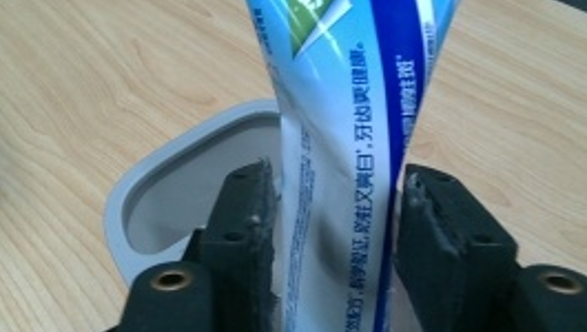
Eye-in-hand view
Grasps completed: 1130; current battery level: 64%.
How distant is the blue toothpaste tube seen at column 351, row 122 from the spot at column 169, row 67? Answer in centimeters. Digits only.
29.0

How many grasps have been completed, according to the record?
The record states that 1130 grasps have been completed.

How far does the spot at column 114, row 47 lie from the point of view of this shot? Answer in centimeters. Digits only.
36.6

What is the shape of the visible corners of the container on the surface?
Smoothly rounded

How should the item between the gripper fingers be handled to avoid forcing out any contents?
It should be held with gentle, even pressure.

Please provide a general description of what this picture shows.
A blue and white tube with printed Chinese text is positioned between two black gripper fingers, with a grey container on a light wood-grain surface behind it.

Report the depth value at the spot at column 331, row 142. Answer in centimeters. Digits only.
8.5

